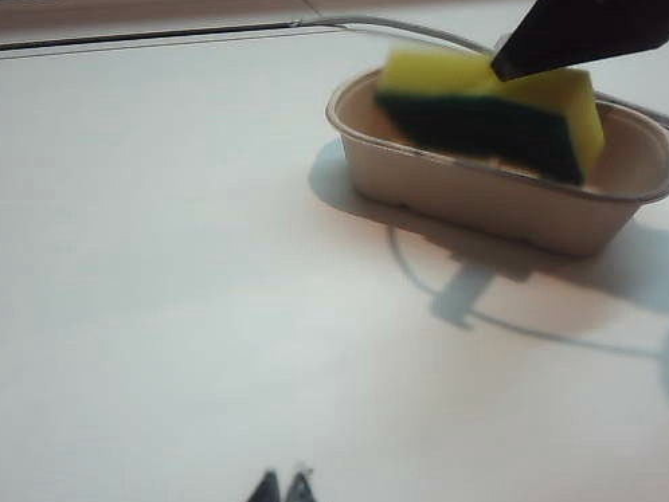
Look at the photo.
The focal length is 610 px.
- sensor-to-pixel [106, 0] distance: 624 millimeters
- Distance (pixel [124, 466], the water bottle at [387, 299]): not in frame
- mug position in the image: mug not visible
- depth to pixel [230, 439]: 234 millimeters
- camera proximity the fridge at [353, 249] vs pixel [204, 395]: no fridge in view
